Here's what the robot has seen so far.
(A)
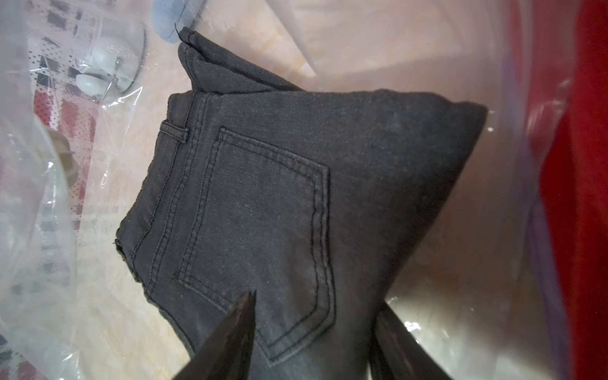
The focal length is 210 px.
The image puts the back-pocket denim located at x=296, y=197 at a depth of 123 mm.
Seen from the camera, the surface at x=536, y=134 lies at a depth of 97 mm.
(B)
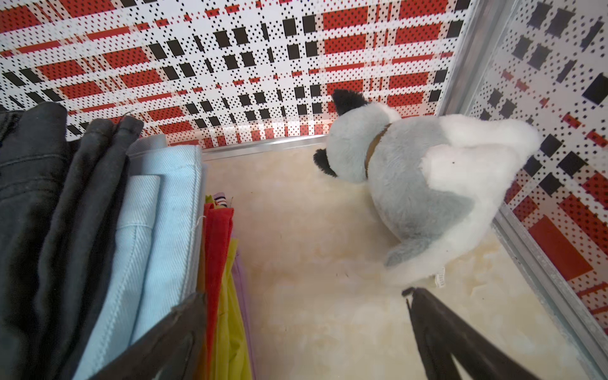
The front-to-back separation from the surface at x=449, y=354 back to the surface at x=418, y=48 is 276 mm.
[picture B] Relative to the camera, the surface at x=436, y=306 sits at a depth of 77 mm.
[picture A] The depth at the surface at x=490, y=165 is 104 mm.
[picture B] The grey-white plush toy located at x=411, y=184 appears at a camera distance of 204 mm.
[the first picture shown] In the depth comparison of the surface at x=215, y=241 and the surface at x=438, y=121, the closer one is the surface at x=438, y=121.
